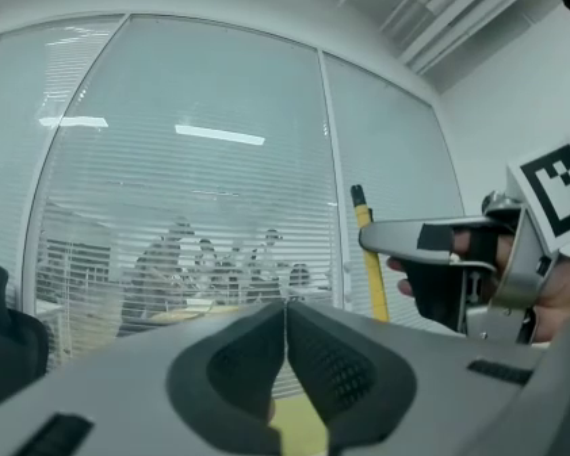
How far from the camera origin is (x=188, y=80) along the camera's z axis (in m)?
0.631

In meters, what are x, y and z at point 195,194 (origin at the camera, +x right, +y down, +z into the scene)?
(-0.277, -0.101, 0.594)

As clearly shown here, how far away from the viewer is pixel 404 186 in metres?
0.936

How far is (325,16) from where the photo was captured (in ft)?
3.394

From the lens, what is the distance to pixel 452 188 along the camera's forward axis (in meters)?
1.139

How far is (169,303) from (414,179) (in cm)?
122.5

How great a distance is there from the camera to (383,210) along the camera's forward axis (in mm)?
852

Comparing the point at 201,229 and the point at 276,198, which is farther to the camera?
the point at 276,198

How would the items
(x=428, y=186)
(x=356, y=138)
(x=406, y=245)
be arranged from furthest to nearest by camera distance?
(x=428, y=186), (x=356, y=138), (x=406, y=245)

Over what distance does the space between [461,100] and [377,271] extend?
2100 millimetres

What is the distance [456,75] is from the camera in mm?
1218

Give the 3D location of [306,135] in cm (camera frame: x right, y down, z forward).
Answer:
(8.9, -37.3, 77.3)

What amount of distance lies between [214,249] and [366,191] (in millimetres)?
646

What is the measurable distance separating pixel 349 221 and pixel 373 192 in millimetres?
198

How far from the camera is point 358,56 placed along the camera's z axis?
104.0 cm

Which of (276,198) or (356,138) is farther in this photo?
(356,138)

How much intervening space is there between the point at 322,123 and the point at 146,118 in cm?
70.1

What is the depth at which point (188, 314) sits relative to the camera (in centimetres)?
54.4

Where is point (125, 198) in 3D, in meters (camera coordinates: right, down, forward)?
(-0.479, -0.079, 0.515)

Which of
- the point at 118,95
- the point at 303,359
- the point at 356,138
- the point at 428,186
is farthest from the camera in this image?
the point at 428,186

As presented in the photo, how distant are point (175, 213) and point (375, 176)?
2.712ft

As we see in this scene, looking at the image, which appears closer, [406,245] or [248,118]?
[406,245]

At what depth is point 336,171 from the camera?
2.582 feet
